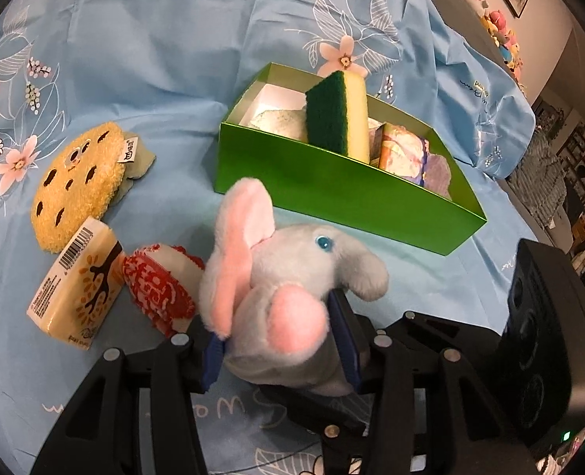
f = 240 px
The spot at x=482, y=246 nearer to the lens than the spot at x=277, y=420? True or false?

false

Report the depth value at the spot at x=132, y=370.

6.0 cm

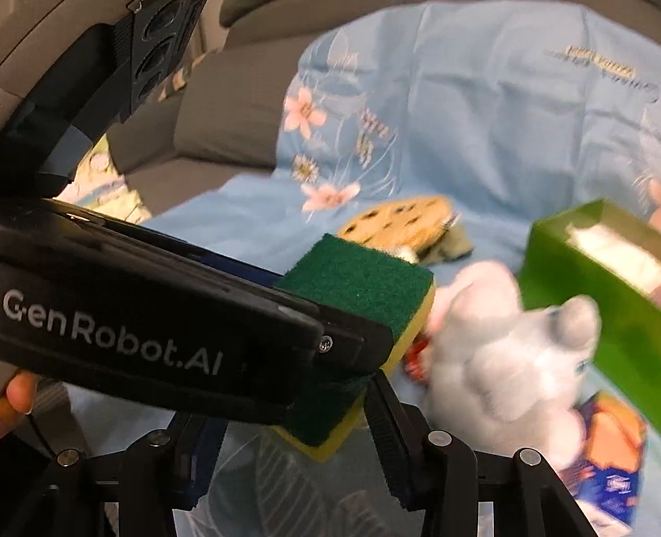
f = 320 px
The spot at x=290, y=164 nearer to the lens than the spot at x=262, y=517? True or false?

false

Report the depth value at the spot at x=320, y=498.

12.3 cm

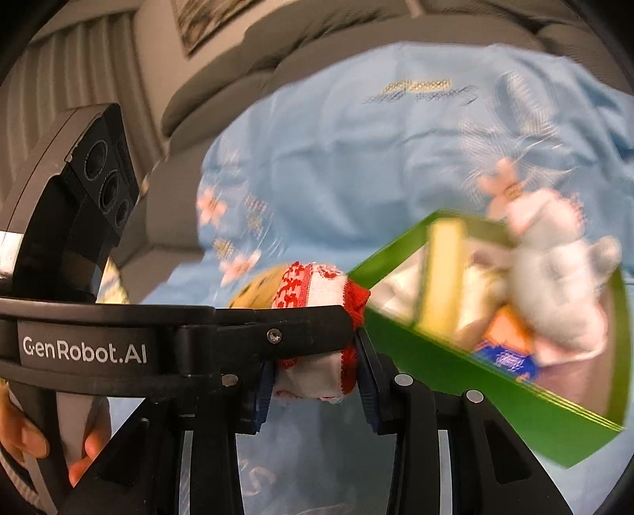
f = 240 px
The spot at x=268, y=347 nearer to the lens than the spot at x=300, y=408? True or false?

true

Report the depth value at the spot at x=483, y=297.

15.8 cm

